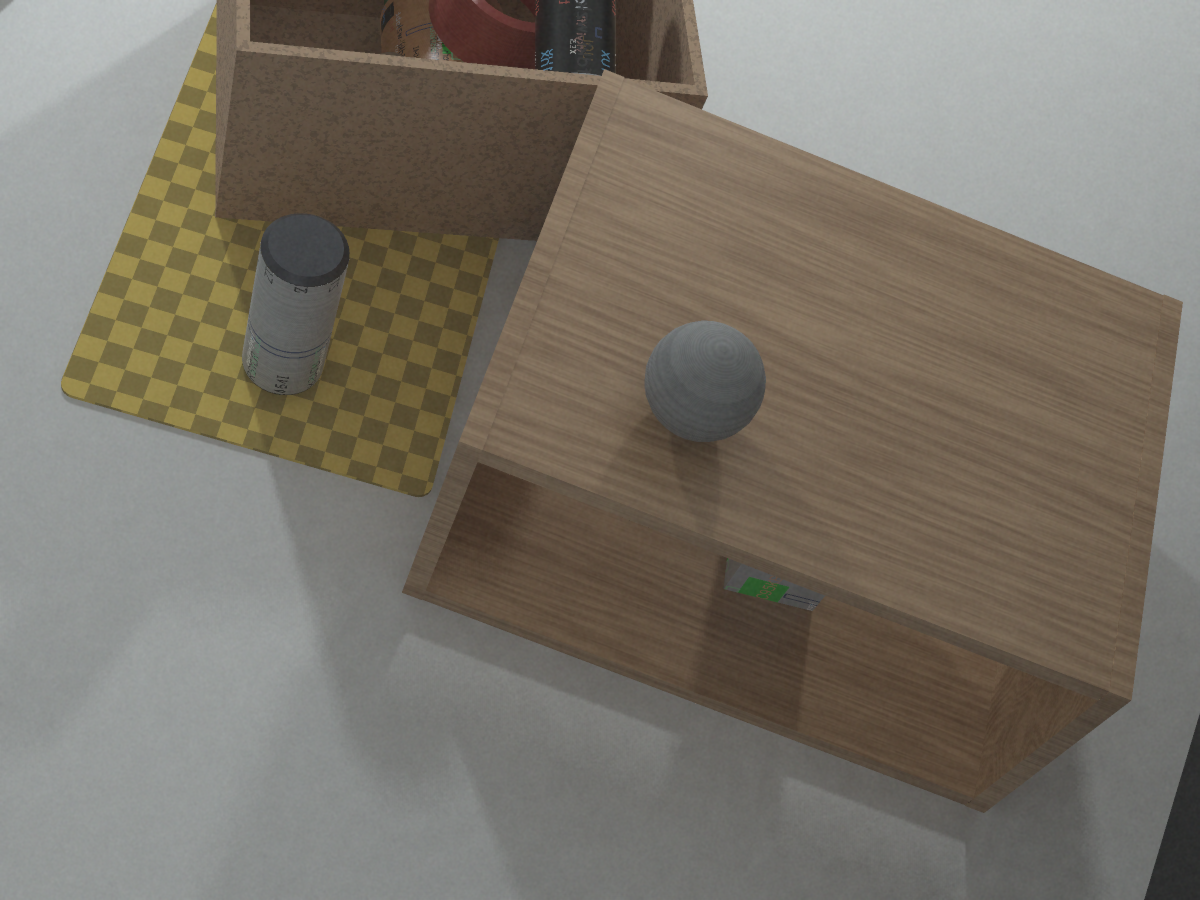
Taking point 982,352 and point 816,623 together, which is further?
point 816,623

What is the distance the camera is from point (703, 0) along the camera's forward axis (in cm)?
148.4

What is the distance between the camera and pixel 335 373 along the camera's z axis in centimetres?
122.3

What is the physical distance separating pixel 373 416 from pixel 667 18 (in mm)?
338

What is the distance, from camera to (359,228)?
128.6 cm

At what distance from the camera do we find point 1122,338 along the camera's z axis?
45.58 inches

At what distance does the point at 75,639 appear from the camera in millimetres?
1092

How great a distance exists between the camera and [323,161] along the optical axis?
121.8 cm

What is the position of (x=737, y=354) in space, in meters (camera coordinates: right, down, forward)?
(0.074, -0.051, 0.993)

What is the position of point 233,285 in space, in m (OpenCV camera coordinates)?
(-0.245, -0.110, 1.237)

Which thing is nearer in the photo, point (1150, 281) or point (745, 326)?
point (745, 326)

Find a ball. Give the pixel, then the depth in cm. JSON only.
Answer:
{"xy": [705, 381], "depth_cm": 98.5}

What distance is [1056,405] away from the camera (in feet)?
3.67

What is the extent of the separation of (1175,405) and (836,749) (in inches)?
16.81

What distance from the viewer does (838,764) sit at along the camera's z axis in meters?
1.18

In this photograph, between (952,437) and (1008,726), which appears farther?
(1008,726)

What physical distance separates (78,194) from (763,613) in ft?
1.76

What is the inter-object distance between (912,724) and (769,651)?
0.10 meters
